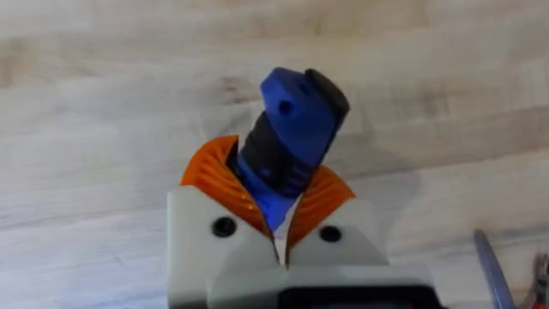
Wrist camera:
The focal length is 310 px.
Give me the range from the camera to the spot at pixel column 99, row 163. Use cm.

31.6

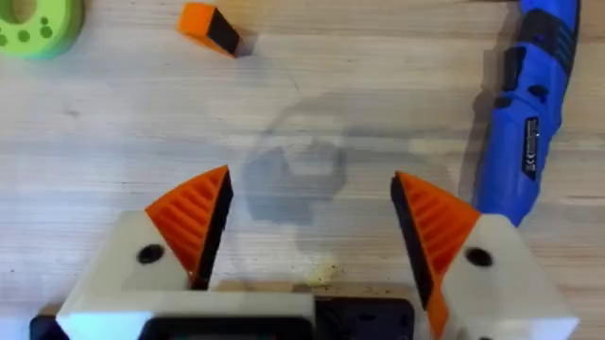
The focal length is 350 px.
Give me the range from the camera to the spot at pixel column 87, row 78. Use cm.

30.8

